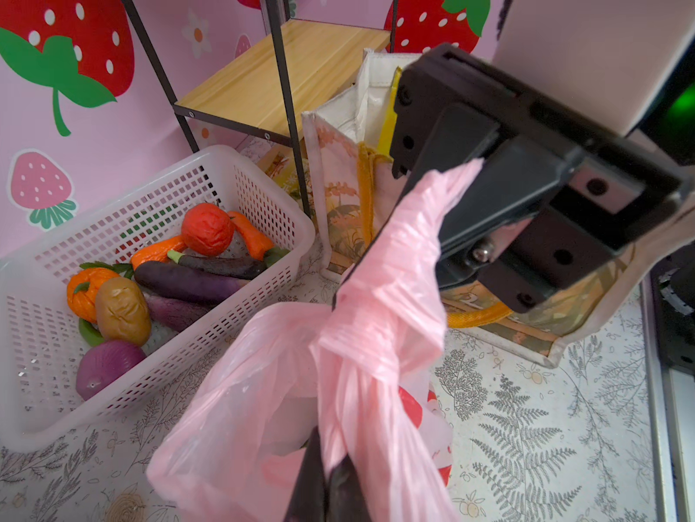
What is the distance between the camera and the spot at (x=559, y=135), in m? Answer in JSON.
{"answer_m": 0.101}

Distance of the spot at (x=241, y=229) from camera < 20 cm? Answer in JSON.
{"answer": false}

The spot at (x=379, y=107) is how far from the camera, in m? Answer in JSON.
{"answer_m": 0.362}

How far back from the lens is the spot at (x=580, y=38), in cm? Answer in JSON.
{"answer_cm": 9.4}

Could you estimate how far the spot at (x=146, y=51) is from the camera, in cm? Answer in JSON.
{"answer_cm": 34.8}

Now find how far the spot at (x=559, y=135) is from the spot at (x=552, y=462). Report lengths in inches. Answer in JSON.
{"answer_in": 13.3}

